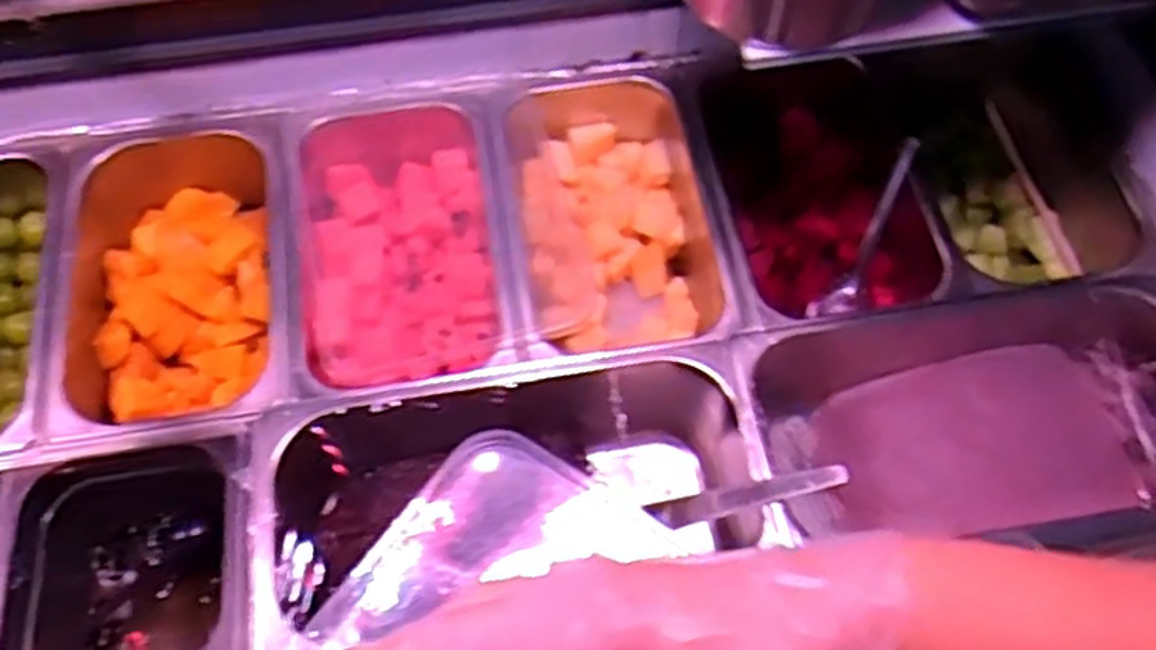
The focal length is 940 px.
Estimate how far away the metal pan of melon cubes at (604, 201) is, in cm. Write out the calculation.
Edges: (595, 84), (636, 346)
Real size ≈ 20.8 cm
Size in pixels = √((636 − 595)² + (346 − 84)²) = 265 px
Depth = focal length × real size / size in pixels = 940 × 20.8 / 265 = 73.8 cm
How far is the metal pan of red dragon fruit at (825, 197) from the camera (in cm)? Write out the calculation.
Edges: (807, 64), (875, 309)
Real size ≈ 19.7 cm
Size in pixels = √((875 − 807)² + (309 − 64)²) = 254 px
Depth = focal length × real size / size in pixels = 940 × 19.7 / 254 = 72.9 cm
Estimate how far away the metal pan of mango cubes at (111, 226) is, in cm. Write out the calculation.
Edges: (253, 143), (67, 399)
Real size ≈ 24.0 cm
Size in pixels = √((253 − 67)² + (399 − 143)²) = 316 px
Depth = focal length × real size / size in pixels = 940 × 24.0 / 316 = 71.4 cm
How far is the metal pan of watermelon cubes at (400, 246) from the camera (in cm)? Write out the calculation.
Edges: (405, 108), (403, 381)
Real size ≈ 20.9 cm
Size in pixels = √((405 − 403)² + (381 − 108)²) = 273 px
Depth = focal length × real size / size in pixels = 940 × 20.9 / 273 = 72.0 cm
